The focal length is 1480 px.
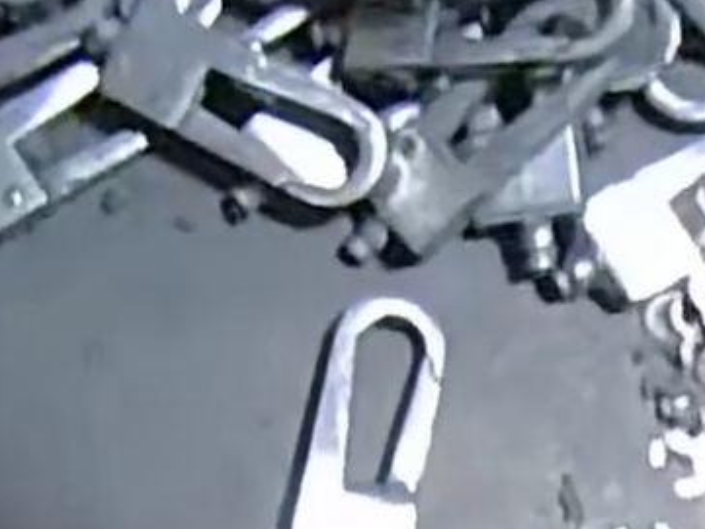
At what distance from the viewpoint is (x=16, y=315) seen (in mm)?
194

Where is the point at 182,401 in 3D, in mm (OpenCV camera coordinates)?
(-22, 18, 192)

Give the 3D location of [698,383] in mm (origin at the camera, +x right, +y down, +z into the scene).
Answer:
(45, 16, 193)

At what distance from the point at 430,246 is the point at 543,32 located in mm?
32

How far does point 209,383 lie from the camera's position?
0.193 meters

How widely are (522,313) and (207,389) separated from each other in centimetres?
4.3

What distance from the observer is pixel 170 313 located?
0.645 ft

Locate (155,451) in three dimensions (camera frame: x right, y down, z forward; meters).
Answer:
(-0.025, 0.024, 0.190)

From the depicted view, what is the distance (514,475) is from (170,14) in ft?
0.248

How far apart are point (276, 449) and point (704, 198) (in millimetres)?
68

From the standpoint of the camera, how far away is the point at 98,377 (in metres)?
0.193

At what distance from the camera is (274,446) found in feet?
0.622

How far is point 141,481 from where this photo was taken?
7.41 inches

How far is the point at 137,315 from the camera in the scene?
0.196 meters

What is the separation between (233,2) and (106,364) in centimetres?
5.4

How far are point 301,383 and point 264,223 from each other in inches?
0.89

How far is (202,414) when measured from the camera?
192mm

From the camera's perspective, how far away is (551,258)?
0.193m
